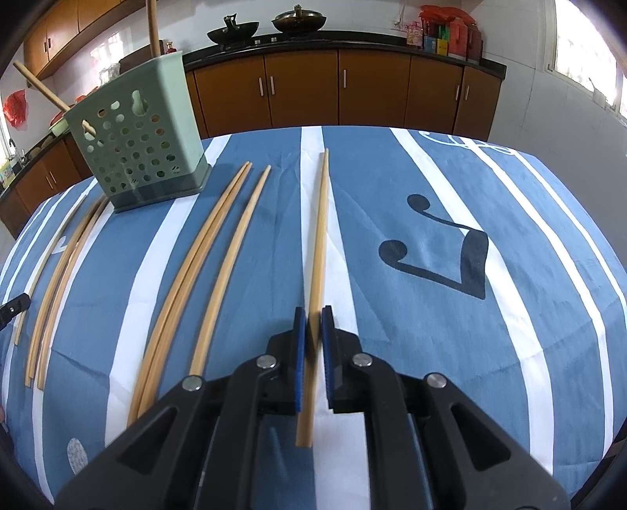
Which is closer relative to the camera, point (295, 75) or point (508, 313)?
point (508, 313)

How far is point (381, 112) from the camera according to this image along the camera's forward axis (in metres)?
1.203

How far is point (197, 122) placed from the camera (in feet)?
3.633

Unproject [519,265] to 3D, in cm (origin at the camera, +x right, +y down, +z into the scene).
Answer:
(17.5, 0.8, 14.8)

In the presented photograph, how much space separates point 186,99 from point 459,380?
30.6cm

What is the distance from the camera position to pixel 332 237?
0.173 meters

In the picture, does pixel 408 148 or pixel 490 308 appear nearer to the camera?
pixel 490 308

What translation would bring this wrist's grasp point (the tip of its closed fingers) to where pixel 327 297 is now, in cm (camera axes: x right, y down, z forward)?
(0.7, -1.2, 1.2)

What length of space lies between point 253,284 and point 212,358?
5.4 centimetres

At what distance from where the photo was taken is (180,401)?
5.3 cm

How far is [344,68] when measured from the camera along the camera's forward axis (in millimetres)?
985

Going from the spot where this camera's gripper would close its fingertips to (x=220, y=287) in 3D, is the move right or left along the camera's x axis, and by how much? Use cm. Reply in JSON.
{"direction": "left", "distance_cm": 5.9}

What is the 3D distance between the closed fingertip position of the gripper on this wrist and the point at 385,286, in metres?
0.050

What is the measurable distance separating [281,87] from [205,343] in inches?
51.94

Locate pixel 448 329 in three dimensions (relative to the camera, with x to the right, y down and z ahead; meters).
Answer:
(0.081, 0.044, 0.123)

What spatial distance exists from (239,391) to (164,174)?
222 millimetres

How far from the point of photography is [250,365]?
2.91 inches

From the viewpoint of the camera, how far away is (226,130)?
1191mm

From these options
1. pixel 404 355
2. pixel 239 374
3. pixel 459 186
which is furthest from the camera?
pixel 459 186

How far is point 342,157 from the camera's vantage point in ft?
0.825

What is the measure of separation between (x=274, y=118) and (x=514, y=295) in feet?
4.485

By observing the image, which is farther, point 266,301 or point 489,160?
point 489,160

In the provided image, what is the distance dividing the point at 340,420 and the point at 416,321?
0.070m

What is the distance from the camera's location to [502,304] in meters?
0.129

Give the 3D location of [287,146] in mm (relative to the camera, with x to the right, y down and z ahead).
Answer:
(-32, -135, 275)

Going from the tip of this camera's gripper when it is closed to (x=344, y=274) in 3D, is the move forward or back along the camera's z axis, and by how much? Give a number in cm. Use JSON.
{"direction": "forward", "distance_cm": 2.3}

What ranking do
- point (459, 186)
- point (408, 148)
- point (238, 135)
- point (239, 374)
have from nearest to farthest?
point (239, 374)
point (459, 186)
point (408, 148)
point (238, 135)
